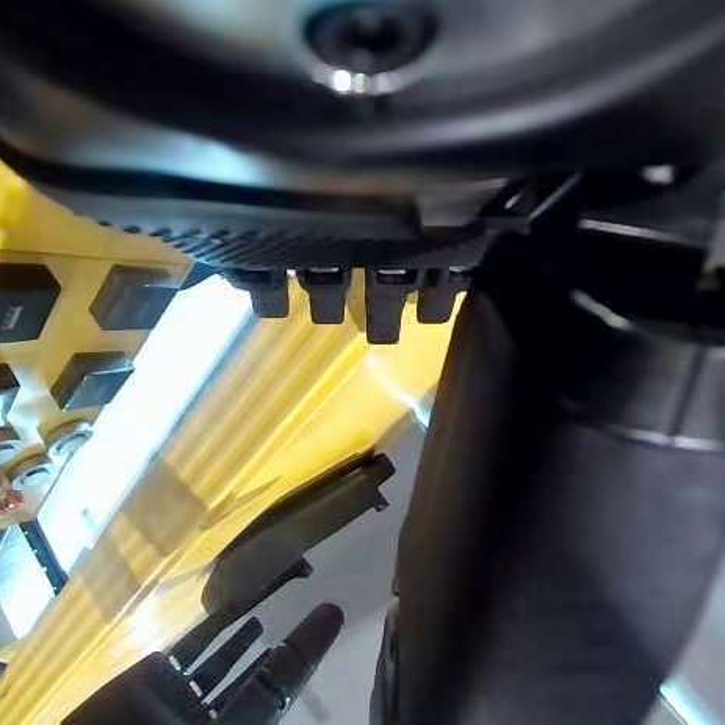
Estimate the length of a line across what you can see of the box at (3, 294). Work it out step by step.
Real size ≈ 11.6 cm
Endpoints: (3, 263), (3, 342)
Apparent size = 342 − 263 = 79 px
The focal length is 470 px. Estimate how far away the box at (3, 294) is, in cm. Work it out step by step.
Depth = focal length × real size / apparent size = 470 × 11.6 / 79 = 69.0 cm
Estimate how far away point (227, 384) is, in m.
0.26
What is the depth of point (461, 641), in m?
0.06
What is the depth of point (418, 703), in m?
0.07
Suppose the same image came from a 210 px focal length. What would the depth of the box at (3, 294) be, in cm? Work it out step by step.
Depth = focal length × real size / apparent size = 210 × 11.6 / 79 = 30.8 cm
